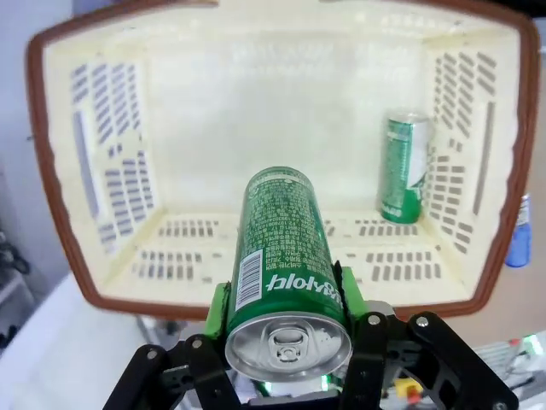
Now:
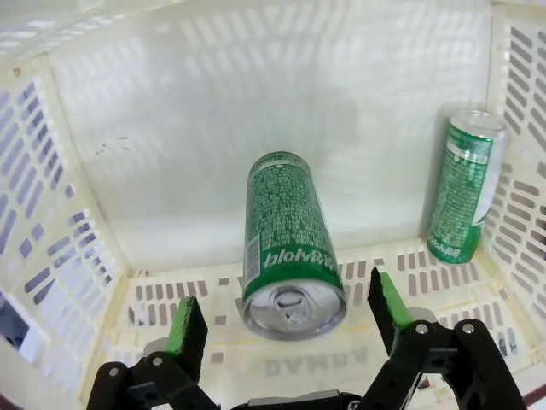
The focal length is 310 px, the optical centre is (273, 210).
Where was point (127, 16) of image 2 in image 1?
[199, 37]
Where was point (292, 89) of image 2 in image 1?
[289, 92]
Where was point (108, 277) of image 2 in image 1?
[150, 204]
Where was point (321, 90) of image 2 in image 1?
[306, 94]
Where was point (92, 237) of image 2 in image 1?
[147, 172]
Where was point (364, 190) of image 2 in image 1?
[333, 163]
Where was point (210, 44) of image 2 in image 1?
[244, 61]
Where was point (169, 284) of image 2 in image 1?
[191, 218]
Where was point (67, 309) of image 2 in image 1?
[123, 203]
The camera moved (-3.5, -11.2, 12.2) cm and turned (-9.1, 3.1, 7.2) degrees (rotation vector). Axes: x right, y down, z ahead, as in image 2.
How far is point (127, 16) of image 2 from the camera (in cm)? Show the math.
Match in image 1: (199, 37)
Lens distortion: too large to triangulate
Estimated depth ≈ 17.1 cm
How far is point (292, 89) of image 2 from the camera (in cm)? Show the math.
Match in image 1: (289, 92)
Lens distortion: too large to triangulate
Estimated depth ≈ 21.1 cm
